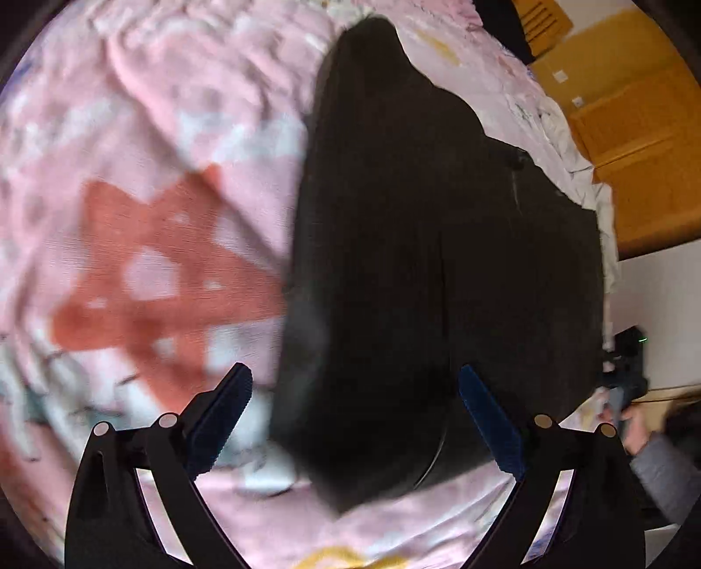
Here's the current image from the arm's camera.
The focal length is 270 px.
Query: In terms of distance to the camera, which is greater: the spot at column 293, row 462 or the spot at column 194, row 455?
Result: spot at column 293, row 462
Query: How far off is the spot at column 299, row 437 from whoever took this picture? Answer in millimeters. Digits only.
Result: 141
Query: How far into the scene is the spot at column 256, row 203, counting from the camera? Answer in millimeters. Digits only.
Result: 163
Query: How far apart, point to point, are the spot at column 256, row 232 and the spot at column 256, row 203? Answer in millimeters. Digits only.
Result: 21
Query: If I'm looking through this camera, how far away is the spot at column 256, row 232? Answer in millimeters. Digits only.
Result: 161
